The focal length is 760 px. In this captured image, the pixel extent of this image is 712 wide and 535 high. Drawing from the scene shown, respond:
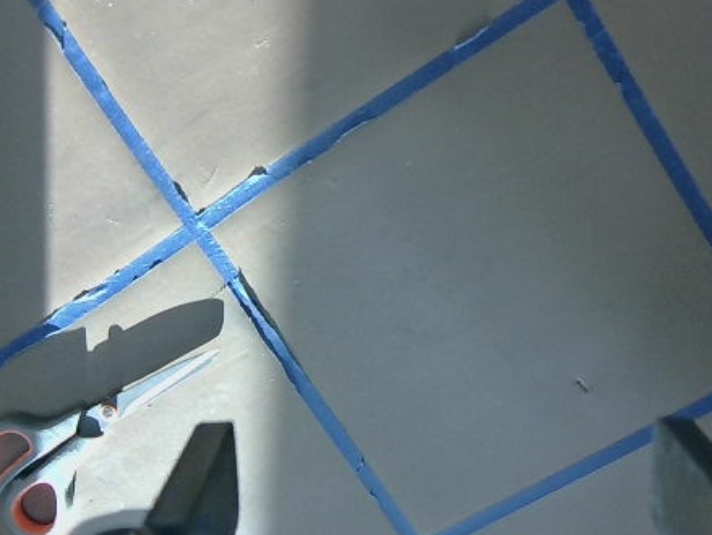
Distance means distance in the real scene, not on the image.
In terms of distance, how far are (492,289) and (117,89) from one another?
0.763ft

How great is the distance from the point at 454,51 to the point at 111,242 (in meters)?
0.221

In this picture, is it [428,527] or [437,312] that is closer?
[437,312]

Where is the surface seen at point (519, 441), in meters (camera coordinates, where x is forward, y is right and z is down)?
(0.431, 0.094, 0.099)

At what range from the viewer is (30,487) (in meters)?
0.474

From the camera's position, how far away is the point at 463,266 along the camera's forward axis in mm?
413

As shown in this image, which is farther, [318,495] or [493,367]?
[318,495]

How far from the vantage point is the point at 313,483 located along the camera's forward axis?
45.7 cm

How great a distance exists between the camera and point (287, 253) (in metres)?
0.426

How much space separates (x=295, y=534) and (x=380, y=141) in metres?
0.243

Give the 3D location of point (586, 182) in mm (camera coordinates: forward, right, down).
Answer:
(392, 121, -45)

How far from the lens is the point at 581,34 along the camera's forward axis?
37.6 cm

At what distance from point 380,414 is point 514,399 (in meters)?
0.077

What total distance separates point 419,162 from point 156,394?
8.13 inches

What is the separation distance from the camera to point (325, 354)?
43.7 centimetres

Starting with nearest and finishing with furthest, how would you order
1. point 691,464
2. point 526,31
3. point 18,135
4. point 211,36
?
point 691,464 < point 526,31 < point 211,36 < point 18,135

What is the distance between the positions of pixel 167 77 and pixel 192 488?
1.095 feet

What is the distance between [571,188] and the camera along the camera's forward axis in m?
0.394

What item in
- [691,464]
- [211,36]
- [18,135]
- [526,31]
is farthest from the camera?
[18,135]

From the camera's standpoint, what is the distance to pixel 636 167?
0.387 meters

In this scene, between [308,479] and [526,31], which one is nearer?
[526,31]

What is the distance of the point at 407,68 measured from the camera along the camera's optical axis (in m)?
0.393

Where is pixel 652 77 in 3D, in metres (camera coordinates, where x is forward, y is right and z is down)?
(0.375, 0.150, -0.096)
